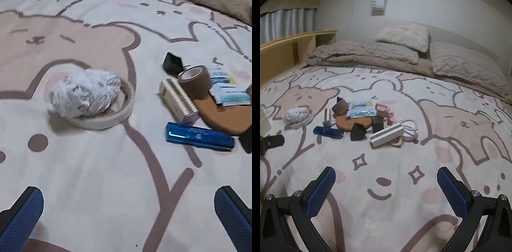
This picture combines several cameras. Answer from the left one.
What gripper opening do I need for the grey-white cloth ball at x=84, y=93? 1.9 inches
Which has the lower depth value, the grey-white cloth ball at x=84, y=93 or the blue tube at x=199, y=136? the grey-white cloth ball
